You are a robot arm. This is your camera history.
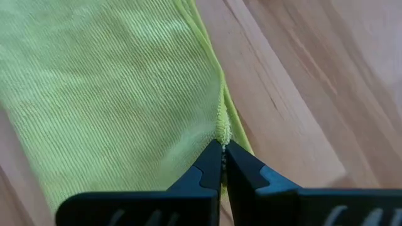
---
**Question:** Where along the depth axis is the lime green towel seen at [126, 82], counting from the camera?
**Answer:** ~0.139 meters

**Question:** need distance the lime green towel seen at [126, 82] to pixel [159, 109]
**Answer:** ~0.029 meters

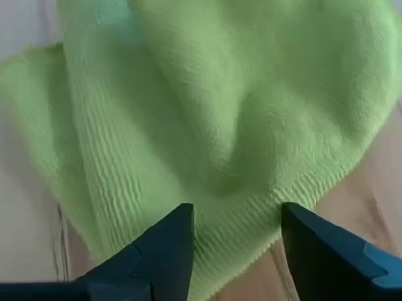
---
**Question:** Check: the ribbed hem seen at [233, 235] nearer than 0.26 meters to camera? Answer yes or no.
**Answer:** yes

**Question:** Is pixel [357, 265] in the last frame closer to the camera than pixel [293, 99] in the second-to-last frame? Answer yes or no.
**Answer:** yes

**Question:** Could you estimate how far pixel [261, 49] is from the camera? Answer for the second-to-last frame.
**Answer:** ~0.146 meters

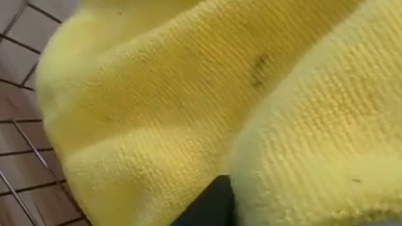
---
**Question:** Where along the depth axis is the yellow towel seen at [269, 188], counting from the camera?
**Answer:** ~0.075 meters

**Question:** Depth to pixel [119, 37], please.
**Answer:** ~0.148 meters

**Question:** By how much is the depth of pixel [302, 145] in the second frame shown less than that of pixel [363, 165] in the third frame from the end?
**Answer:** 0.022 meters

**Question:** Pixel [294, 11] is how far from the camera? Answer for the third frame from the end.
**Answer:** ~0.145 meters

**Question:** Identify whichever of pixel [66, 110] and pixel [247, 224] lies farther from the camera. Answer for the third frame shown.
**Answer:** pixel [66, 110]

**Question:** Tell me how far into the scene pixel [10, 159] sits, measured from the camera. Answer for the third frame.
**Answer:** ~0.306 meters

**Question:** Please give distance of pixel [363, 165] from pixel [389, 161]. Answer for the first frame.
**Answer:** ~0.019 meters

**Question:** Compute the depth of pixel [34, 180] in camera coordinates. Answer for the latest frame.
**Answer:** ~0.293 meters

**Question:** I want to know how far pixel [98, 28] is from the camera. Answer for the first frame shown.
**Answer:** ~0.139 meters

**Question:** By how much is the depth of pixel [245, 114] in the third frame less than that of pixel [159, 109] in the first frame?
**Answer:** 0.024 meters

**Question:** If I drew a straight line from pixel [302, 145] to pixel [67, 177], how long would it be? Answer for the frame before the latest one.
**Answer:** ~0.093 meters

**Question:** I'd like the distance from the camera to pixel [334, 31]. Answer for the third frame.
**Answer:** ~0.097 meters

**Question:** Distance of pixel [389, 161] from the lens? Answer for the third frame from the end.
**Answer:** ~0.144 meters

